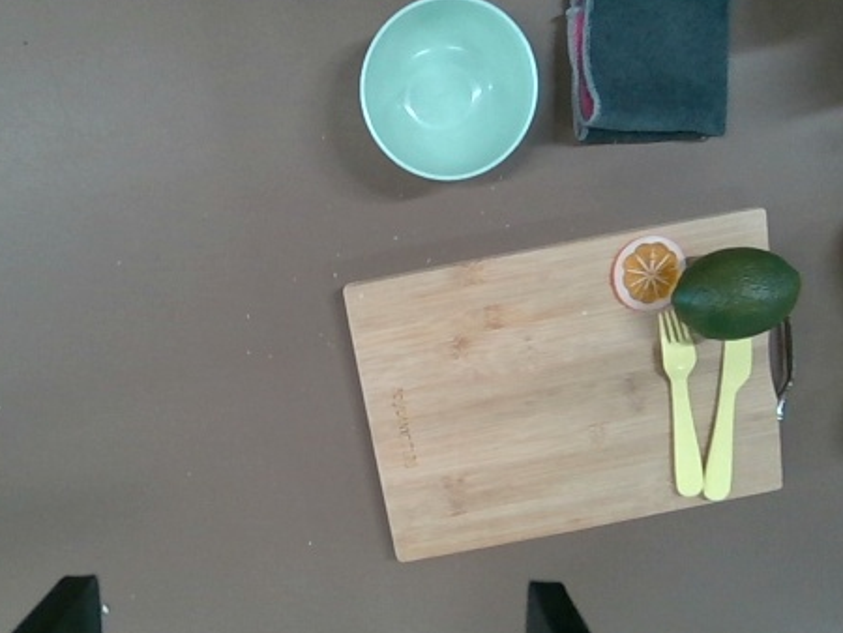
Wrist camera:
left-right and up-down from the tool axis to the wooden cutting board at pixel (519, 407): 14 centimetres to the right; 5 centimetres down
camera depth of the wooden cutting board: 58 centimetres
